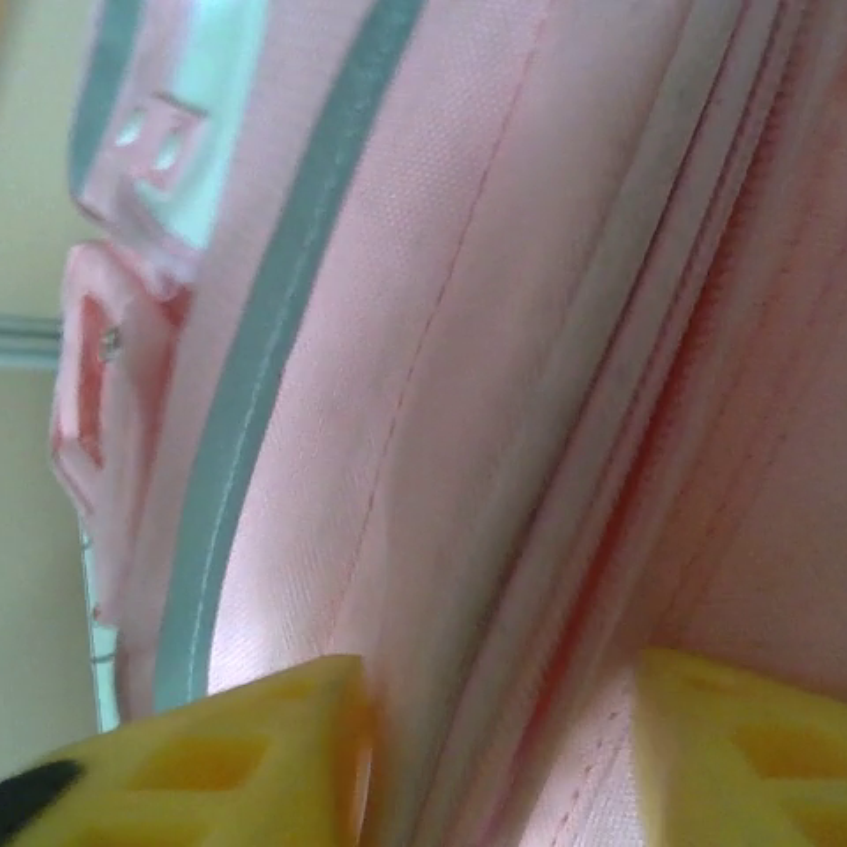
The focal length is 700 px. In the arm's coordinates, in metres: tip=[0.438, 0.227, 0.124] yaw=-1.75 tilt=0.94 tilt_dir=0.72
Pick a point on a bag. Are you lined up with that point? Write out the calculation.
Bag: at (604, 336)
Spot straight below the gripper: (495, 688)
Gap right in the image ≈ 0.015 m
Gap up in the image ≈ 0.046 m
Image right, in the arm's axes = (cos(yaw), sin(yaw)) = (cos(-1.75), sin(-1.75)) = (-0.178, -0.984)
Image up, in the arm's axes = (-sin(yaw), cos(yaw)) = (0.984, -0.178)
Move = gap right * image right + gap up * image up = 0.015 * (-0.178, -0.984) + 0.046 * (0.984, -0.178) = (0.043, -0.023) m
New position = tip + move = (0.438, 0.227) + (0.043, -0.023) = (0.481, 0.204) m
Distance to move = sqrt(0.043^2 + (-0.023)^2) = 0.049 m
Lined up (within 0.02 m)? 0.049 >= 0.02, so no
